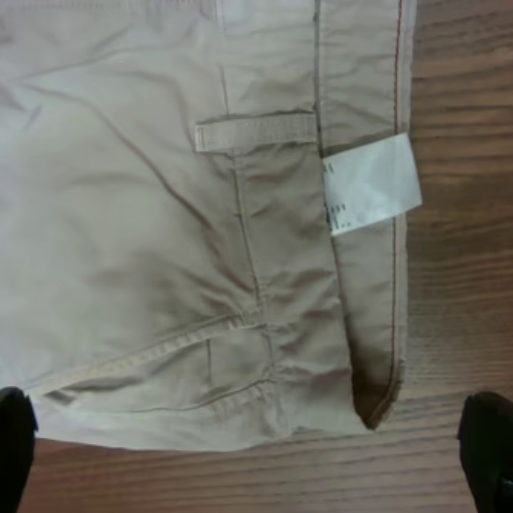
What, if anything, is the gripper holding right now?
Nothing
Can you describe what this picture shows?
A beige garment with a belt loop, a pocket and a white tag lies on a brown wooden surface, with the dark tips of a gripper at the lower left and right edges.
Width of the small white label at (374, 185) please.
~4.3 centimeters
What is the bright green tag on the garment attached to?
The tag is white, not green; it's at the waistband.
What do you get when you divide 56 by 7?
Dividing 56 by 7 gives 8.
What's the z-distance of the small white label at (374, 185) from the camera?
~23.2 centimeters
